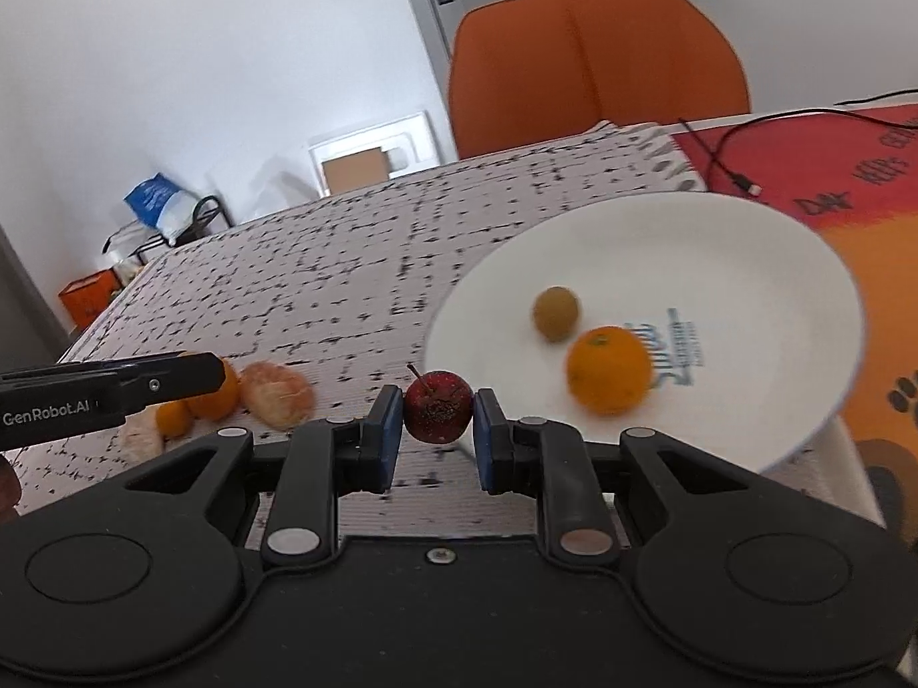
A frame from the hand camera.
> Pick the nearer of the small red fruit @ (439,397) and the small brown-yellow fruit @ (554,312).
small red fruit
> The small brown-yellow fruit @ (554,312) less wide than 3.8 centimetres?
Yes.
